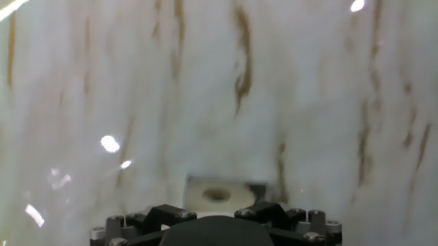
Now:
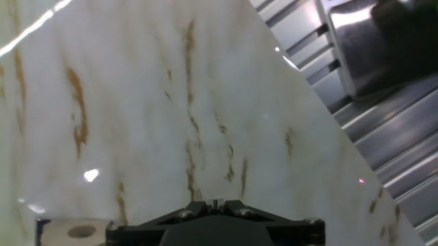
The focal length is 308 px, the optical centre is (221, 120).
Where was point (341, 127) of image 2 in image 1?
out of view
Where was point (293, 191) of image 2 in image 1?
out of view
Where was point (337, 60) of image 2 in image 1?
out of view
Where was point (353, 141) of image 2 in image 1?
out of view
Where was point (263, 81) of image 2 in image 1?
out of view
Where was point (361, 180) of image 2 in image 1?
out of view
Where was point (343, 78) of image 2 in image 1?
out of view
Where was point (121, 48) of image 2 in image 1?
out of view
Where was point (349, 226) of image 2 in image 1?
out of view
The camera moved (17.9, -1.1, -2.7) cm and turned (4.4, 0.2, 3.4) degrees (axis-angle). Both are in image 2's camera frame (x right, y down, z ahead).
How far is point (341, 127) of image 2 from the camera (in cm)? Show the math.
Same point in image 1: out of view, so can't triangulate
Estimated depth ≈ 34.2 cm
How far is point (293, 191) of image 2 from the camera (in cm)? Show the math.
Same point in image 1: out of view, so can't triangulate
Estimated depth ≈ 35.0 cm
